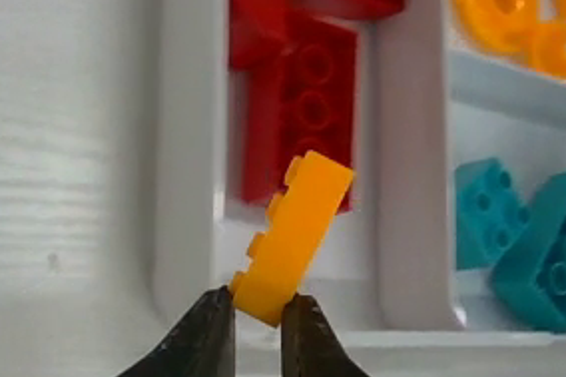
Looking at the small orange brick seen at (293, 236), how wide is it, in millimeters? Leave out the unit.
10
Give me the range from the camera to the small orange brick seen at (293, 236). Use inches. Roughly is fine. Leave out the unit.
6
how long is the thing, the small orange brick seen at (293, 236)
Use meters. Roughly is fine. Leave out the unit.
0.03
